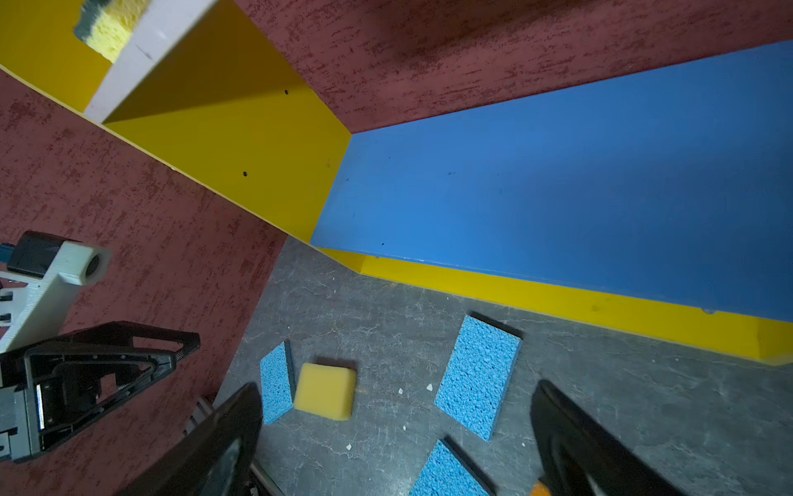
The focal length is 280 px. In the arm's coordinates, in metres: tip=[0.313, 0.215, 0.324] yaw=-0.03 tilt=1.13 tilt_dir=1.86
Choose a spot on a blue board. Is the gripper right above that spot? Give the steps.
Blue board: at (620, 184)
Spot straight below the gripper: (540, 420)
Error right in the image ≈ 0.127 m
Error up in the image ≈ 0.152 m
Image right, in the arm's axes = (cos(yaw), sin(yaw)) = (cos(-0.03), sin(-0.03)) = (1.000, -0.030)
Image up, in the arm's axes = (-sin(yaw), cos(yaw)) = (0.030, 1.000)
Move = error right * image right + error up * image up = 0.127 * (1.000, -0.030) + 0.152 * (0.030, 1.000) = (0.132, 0.148) m
Goal = tip + move = (0.313, 0.215) + (0.132, 0.148) = (0.445, 0.363) m
Length of the move = sqrt(0.132^2 + 0.148^2) = 0.198 m
Lined up (within 0.02 m)? 0.198 >= 0.02, so no
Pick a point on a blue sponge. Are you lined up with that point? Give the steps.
Blue sponge: at (472, 389)
Spot straight below the gripper: (540, 420)
Error right in the image ≈ -0.068 m
Error up in the image ≈ 0.032 m
Image right, in the arm's axes = (cos(yaw), sin(yaw)) = (cos(-0.03), sin(-0.03)) = (1.000, -0.030)
Image up, in the arm's axes = (-sin(yaw), cos(yaw)) = (0.030, 1.000)
Move = error right * image right + error up * image up = -0.068 * (1.000, -0.030) + 0.032 * (0.030, 1.000) = (-0.067, 0.034) m
Goal = tip + move = (0.313, 0.215) + (-0.067, 0.034) = (0.246, 0.249) m
Length of the move = sqrt((-0.067)^2 + 0.034^2) = 0.075 m
Lined up (within 0.02 m)? 0.075 >= 0.02, so no
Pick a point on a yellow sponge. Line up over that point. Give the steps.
Yellow sponge: at (326, 385)
Spot straight below the gripper: (540, 420)
Error right in the image ≈ -0.307 m
Error up in the image ≈ 0.053 m
Image right, in the arm's axes = (cos(yaw), sin(yaw)) = (cos(-0.03), sin(-0.03)) = (1.000, -0.030)
Image up, in the arm's axes = (-sin(yaw), cos(yaw)) = (0.030, 1.000)
Move = error right * image right + error up * image up = -0.307 * (1.000, -0.030) + 0.053 * (0.030, 1.000) = (-0.305, 0.062) m
Goal = tip + move = (0.313, 0.215) + (-0.305, 0.062) = (0.008, 0.277) m
Length of the move = sqrt((-0.305)^2 + 0.062^2) = 0.311 m
Lined up already (within 0.02 m)? 0.311 >= 0.02, so no
